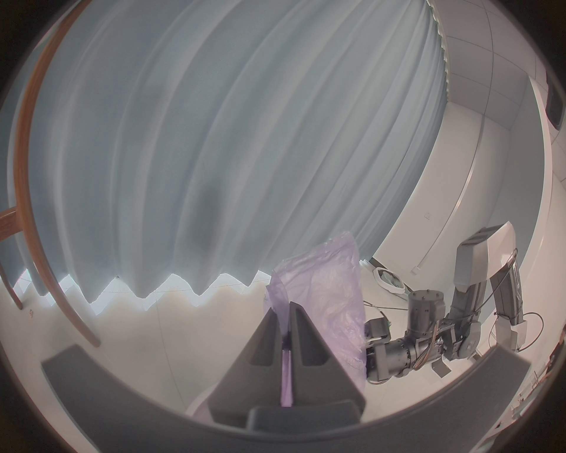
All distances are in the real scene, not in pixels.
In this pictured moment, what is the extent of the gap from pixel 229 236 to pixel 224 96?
36.2 centimetres

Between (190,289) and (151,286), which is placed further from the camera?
(190,289)

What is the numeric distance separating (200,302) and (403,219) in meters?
1.996

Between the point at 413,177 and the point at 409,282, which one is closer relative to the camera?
the point at 413,177

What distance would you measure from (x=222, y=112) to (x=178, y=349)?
597 mm

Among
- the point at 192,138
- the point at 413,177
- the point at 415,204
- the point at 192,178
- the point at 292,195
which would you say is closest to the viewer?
the point at 192,138

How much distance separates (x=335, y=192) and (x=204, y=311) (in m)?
0.648

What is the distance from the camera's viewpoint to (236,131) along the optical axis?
0.278m

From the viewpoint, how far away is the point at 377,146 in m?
0.601

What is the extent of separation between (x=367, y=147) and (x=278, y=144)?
1.486ft

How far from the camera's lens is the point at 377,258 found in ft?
5.451

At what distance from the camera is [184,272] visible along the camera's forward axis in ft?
1.299

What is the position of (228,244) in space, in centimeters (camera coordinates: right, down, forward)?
(-17.3, 5.4, 46.5)

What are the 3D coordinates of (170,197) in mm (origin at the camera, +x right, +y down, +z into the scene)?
(-246, -65, 286)

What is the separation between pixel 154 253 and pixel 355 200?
86.2 centimetres

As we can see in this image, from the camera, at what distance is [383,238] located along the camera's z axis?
153.5cm

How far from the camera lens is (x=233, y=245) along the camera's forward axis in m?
0.491

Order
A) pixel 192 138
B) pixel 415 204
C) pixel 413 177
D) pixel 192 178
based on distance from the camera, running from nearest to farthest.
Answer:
pixel 192 138
pixel 192 178
pixel 413 177
pixel 415 204

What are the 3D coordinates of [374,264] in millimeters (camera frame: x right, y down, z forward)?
(1137, 463, 1694)

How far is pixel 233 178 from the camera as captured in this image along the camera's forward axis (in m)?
0.312

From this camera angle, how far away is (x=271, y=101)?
251 millimetres

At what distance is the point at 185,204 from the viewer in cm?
32.7

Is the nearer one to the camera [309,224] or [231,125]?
[231,125]
